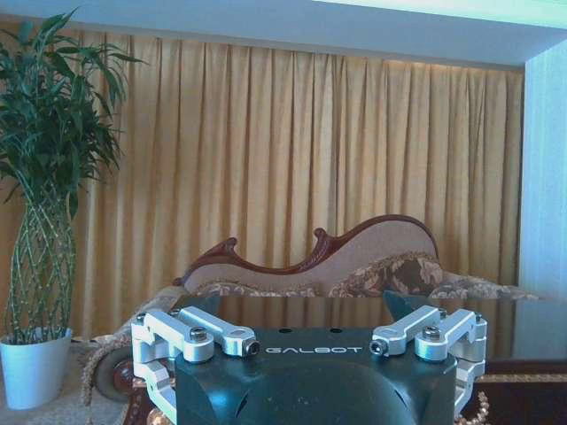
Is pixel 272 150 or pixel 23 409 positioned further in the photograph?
pixel 272 150

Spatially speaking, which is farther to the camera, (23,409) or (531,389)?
(23,409)

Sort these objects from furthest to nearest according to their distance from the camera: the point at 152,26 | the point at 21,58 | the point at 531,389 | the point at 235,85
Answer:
the point at 235,85 > the point at 152,26 > the point at 21,58 > the point at 531,389

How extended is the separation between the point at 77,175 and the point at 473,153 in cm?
293.3

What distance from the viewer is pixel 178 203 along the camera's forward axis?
2.643 m

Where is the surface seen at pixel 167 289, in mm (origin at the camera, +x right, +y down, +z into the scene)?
(-677, 417, 2018)

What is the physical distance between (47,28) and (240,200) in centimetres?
151.9

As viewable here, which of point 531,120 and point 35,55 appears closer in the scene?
point 35,55

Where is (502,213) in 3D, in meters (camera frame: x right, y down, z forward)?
(1.860, -0.029, 2.955)

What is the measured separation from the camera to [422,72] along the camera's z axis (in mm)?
2886

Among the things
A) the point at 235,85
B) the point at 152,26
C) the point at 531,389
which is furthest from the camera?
the point at 235,85

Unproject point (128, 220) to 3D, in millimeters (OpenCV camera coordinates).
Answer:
(-1166, 21, 2591)

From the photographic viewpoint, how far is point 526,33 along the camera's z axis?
2176 mm

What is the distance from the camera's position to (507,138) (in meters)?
2.958

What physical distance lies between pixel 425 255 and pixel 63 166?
2.067m

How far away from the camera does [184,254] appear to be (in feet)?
8.733

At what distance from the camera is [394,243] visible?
2.215 m

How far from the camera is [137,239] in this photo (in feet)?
8.553

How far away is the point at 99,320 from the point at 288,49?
251.4 cm

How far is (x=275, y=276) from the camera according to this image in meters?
2.158

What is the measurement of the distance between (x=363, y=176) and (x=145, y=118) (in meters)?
1.749

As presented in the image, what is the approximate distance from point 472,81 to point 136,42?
8.927 feet

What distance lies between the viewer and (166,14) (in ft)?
7.144
